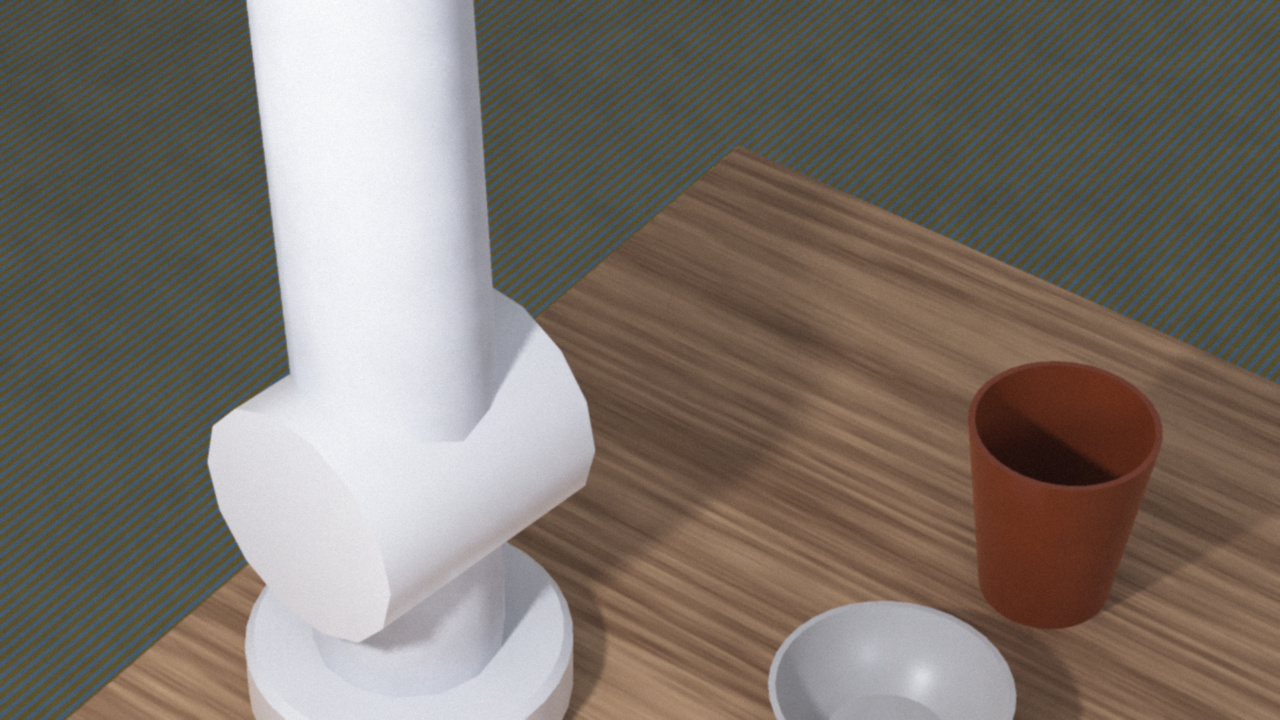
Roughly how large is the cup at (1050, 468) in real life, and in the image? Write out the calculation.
Real span: about 11.8 cm
Edges: (1000, 613), (1086, 365)
Span in pixels = sqrt((1086 - 1000)^2 + (613 - 365)^2) = 262 px
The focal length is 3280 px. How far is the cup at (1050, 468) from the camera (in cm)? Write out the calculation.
Distance = focal length * real span / span in pixels = 3280 * 11.8 / 262 = 147.7 cm
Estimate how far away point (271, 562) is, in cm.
134.3
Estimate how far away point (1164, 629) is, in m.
1.467
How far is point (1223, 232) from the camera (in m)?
3.135
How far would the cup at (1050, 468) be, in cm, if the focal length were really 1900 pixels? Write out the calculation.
Distance = focal length * real span / span in pixels = 1900 * 11.8 / 262 = 85.6 cm
